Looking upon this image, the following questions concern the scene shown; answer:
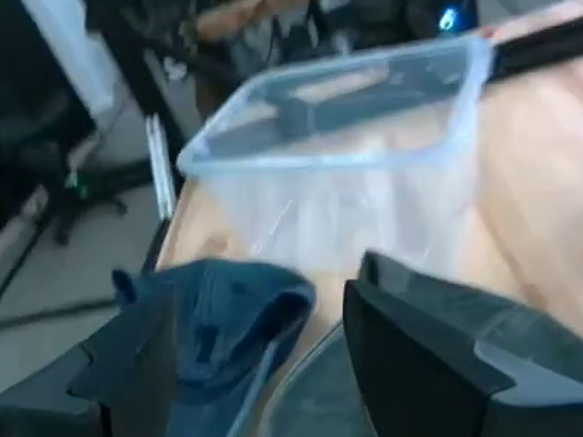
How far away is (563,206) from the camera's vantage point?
18.07 inches

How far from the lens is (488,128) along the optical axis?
0.592 metres

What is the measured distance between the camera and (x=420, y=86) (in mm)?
502

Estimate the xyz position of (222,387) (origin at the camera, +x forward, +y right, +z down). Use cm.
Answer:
(39.4, -6.0, 14.3)

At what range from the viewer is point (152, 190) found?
0.771 meters

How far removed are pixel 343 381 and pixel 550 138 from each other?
1.217 feet

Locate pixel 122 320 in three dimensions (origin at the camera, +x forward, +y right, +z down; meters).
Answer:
(0.080, -0.030, 0.018)

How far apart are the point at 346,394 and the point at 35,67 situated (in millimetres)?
3729

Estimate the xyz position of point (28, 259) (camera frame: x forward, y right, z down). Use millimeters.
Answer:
(2638, -1586, 248)

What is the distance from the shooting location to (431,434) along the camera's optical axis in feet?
0.247

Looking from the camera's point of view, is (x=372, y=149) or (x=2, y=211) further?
(x=2, y=211)

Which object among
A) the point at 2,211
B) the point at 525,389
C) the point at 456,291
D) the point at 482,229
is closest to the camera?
the point at 525,389

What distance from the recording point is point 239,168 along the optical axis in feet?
1.323

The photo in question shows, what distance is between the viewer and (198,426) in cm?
36.7

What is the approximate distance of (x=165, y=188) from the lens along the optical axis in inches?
27.02

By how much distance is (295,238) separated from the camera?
1.525 feet

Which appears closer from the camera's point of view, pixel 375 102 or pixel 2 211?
pixel 375 102

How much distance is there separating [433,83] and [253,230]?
231 mm

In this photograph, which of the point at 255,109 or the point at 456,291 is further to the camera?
the point at 255,109

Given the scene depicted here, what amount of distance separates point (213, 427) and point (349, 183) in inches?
8.50

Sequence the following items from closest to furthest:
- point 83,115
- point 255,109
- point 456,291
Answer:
point 456,291
point 255,109
point 83,115

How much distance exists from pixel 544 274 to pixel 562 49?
0.381 m

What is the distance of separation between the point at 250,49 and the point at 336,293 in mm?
1514
